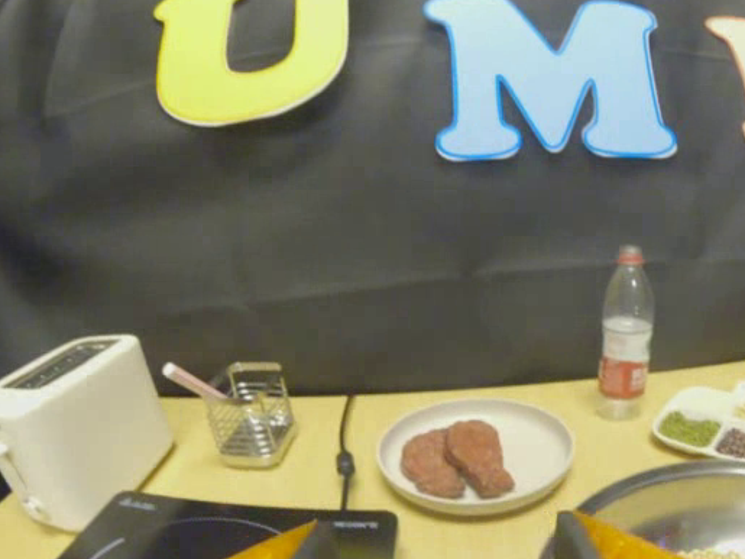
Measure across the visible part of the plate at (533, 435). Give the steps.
Real span ~ 21.2 cm
Edges: (378, 456), (572, 456)
Span in pixels = 572 - 378 = 194 px
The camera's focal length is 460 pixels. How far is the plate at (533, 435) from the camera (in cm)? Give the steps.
Depth = focal length * real span / span in pixels = 460 * 21.2 / 194 = 50.3 cm
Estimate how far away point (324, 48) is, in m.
0.528
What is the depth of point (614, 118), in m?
0.562
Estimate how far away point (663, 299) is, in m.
0.623
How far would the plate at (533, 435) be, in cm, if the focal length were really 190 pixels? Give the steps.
Depth = focal length * real span / span in pixels = 190 * 21.2 / 194 = 20.8 cm
